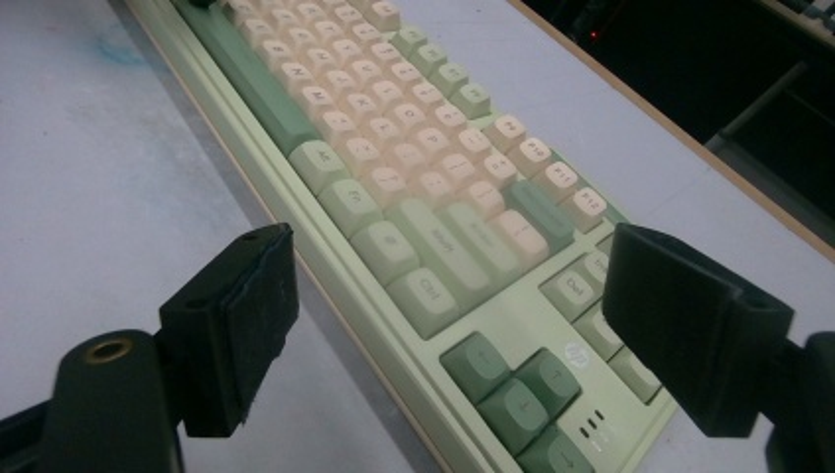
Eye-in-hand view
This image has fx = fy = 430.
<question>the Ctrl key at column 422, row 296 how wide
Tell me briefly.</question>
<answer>1.7 centimetres wide.</answer>
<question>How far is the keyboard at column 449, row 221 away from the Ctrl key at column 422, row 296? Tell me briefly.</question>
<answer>Looks like 4.1 centimetres.</answer>
